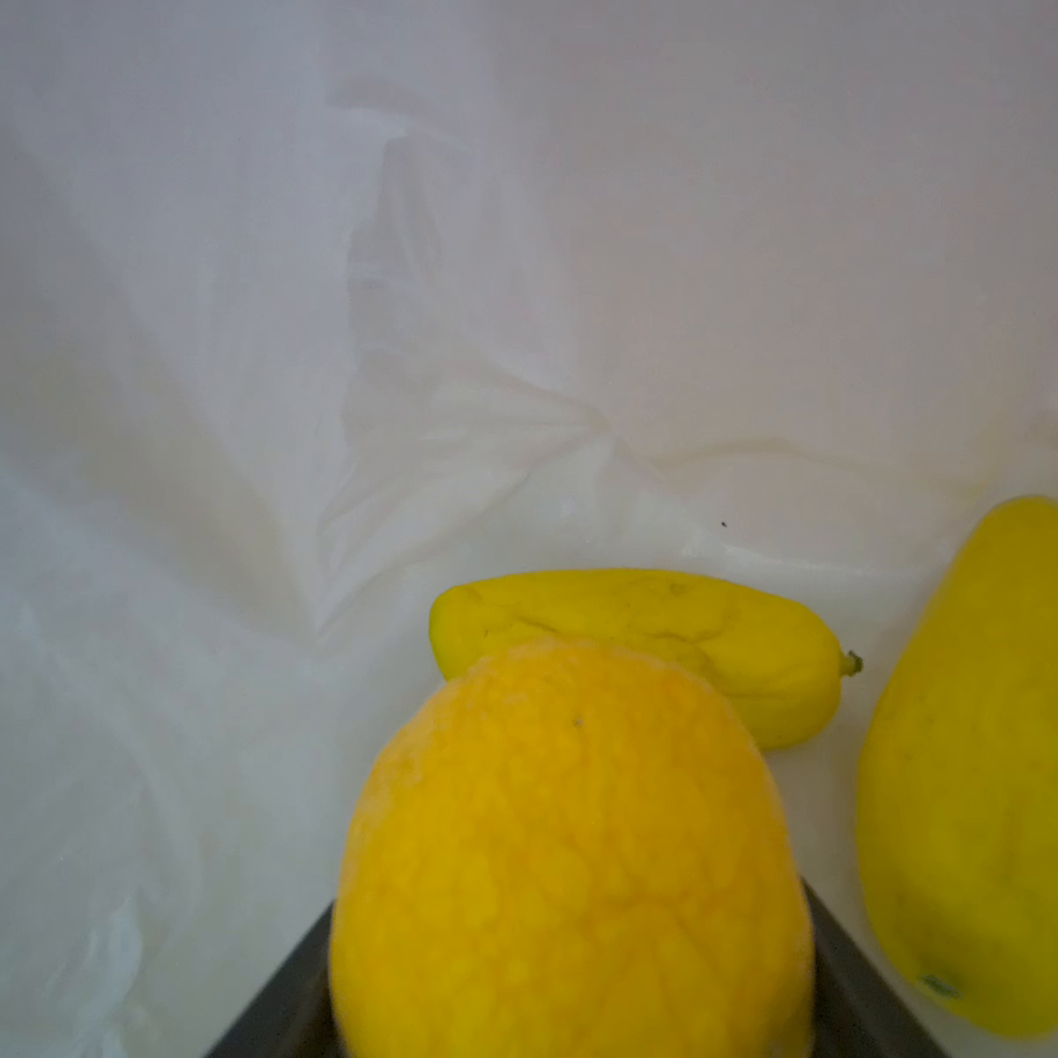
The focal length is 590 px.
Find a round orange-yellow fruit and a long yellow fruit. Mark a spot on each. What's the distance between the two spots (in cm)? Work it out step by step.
Round orange-yellow fruit: at (472, 957), depth: about 6.2 cm
Long yellow fruit: at (736, 633), depth: about 16.4 cm
Gap in the image plane: about 5.9 cm
Depth gap = 16.4 - 6.2 = 10.2 cm
Total distance = sqrt(gap in the image plane^2 + depth gap^2) = sqrt(5.9^2 + 10.2^2) = 11.8 cm
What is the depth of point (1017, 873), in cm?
11.5
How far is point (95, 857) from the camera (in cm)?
19.6
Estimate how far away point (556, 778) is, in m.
0.07
